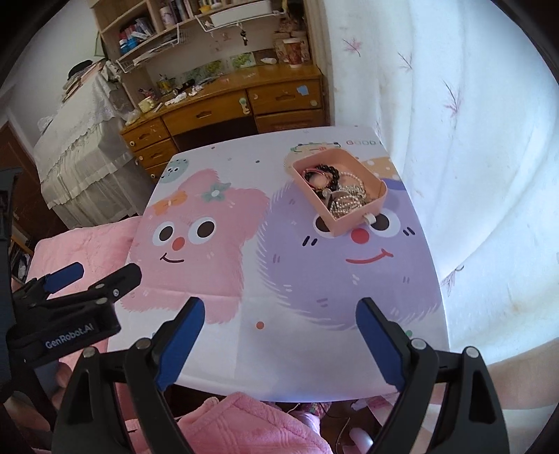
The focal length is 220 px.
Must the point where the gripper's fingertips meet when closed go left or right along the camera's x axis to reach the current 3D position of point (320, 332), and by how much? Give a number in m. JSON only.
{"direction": "right", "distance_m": 0.057}

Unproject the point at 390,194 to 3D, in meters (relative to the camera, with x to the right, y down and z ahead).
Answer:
(0.230, -0.096, 0.398)

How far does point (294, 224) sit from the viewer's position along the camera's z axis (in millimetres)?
399

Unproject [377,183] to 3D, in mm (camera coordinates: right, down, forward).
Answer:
(186, -110, 373)

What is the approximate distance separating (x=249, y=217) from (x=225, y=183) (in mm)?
141

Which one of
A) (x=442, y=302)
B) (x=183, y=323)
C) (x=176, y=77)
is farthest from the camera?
(x=176, y=77)

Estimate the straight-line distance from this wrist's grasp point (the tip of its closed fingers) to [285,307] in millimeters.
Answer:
203

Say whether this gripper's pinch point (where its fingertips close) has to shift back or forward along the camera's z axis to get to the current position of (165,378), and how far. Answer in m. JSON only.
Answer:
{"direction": "back", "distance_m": 0.067}

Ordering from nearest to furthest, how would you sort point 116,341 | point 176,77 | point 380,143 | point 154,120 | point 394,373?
point 394,373 → point 116,341 → point 380,143 → point 154,120 → point 176,77

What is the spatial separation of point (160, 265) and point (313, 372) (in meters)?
0.363

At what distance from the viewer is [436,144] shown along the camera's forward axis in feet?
0.777

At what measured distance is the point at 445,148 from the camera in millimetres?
218

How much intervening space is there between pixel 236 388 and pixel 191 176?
1.738 ft

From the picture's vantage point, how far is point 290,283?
34.1 cm

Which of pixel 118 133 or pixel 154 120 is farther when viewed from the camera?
pixel 118 133

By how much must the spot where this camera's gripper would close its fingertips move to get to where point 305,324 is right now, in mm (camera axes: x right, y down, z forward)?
(36, 89, 173)

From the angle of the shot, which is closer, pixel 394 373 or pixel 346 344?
pixel 394 373

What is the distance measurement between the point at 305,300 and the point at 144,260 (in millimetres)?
377

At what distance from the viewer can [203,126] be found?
0.972 metres

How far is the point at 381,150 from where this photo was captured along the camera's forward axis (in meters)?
0.477

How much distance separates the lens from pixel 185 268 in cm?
39.3

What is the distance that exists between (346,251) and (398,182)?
0.724 ft

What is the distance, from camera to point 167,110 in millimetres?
849

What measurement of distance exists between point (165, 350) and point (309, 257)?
30.5 centimetres

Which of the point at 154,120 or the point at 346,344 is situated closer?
the point at 346,344

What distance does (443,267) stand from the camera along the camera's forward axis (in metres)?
0.278

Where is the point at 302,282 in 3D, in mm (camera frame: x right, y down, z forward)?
(35, 66, 338)
